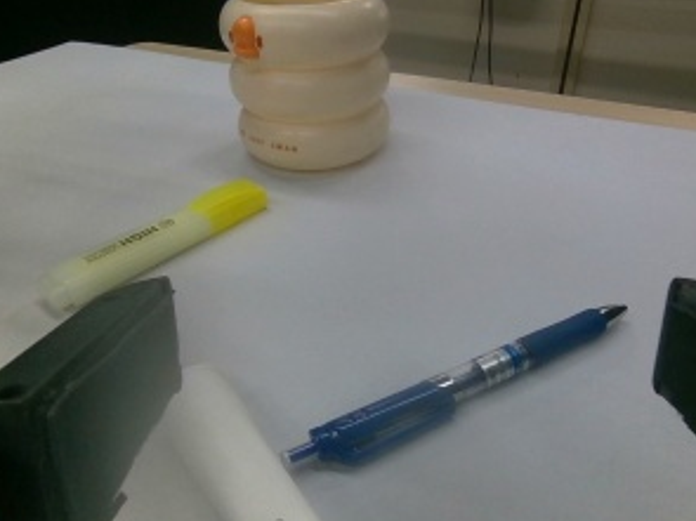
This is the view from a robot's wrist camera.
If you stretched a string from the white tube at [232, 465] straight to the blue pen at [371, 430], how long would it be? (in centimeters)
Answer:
4.5
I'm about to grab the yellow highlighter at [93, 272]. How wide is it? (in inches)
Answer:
0.8
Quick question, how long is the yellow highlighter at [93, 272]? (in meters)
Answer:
0.119
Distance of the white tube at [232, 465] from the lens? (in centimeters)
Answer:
15.3
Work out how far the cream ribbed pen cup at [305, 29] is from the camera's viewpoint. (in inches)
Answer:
10.7
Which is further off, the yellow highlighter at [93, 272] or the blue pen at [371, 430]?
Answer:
yellow highlighter
